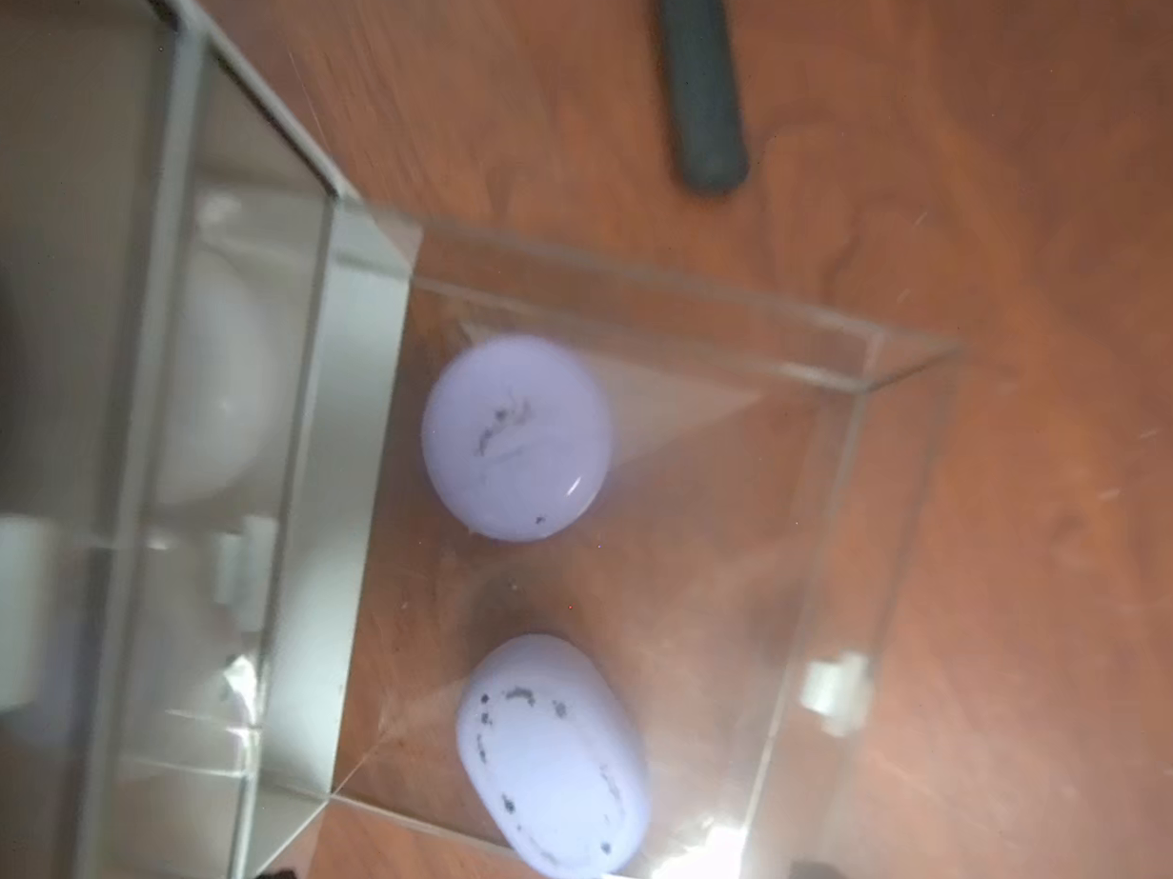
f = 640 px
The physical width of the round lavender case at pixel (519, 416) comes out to 49 mm.
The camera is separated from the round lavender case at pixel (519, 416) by 159 mm.
